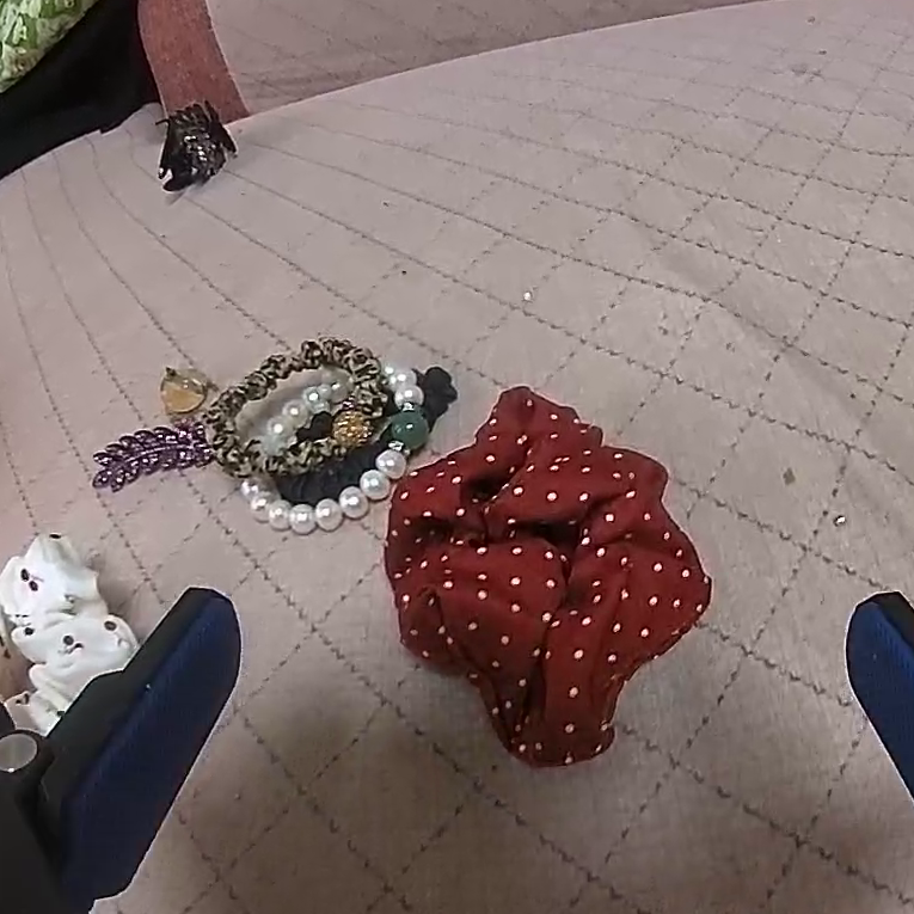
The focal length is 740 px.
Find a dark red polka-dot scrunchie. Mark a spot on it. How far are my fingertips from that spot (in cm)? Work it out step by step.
Where the fingertips would meet: pixel (551, 584), depth: about 12.9 cm
Dark red polka-dot scrunchie: pixel (540, 570), depth: about 16.2 cm
Forward = object depth - fingertip depth = 16.2 - 12.9 = 3.3 cm
Right of the fingertips: about -0.2 cm
Down from the fingertips: about 0.6 cm
Distance = sqrt(forward^2 + right^2 + down^2) = sqrt(3.3^2 + (-0.2)^2 + 0.6^2) = 3.4 cm
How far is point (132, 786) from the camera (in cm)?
6.6
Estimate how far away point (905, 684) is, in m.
0.08
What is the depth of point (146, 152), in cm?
55.1
